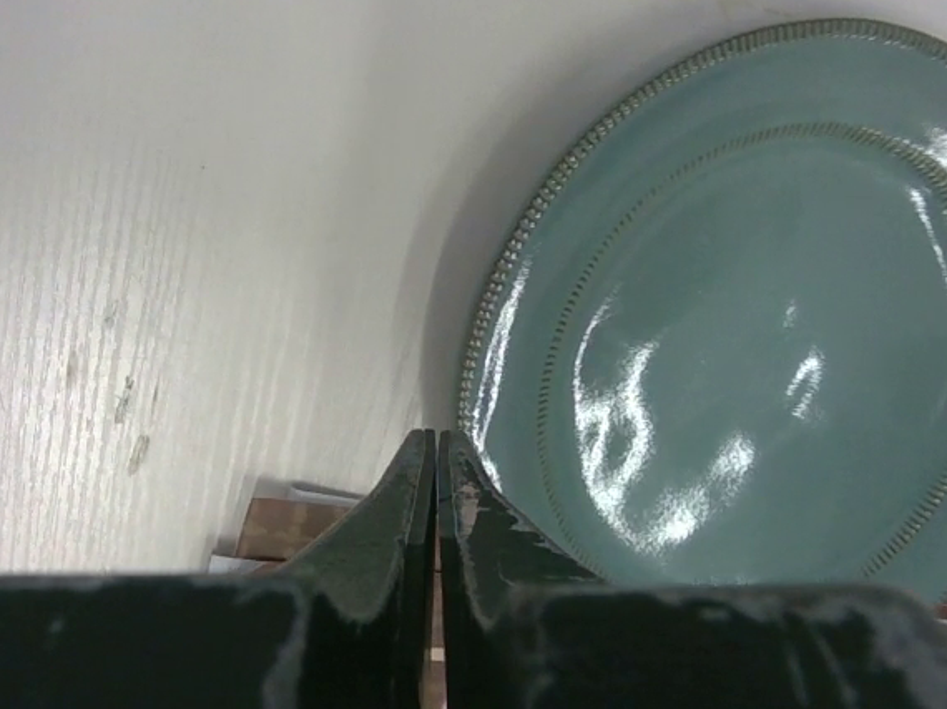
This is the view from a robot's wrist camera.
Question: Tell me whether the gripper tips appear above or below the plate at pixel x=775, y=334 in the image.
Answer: below

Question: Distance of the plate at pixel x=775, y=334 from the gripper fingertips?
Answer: 137 mm

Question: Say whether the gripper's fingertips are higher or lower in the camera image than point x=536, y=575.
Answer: higher

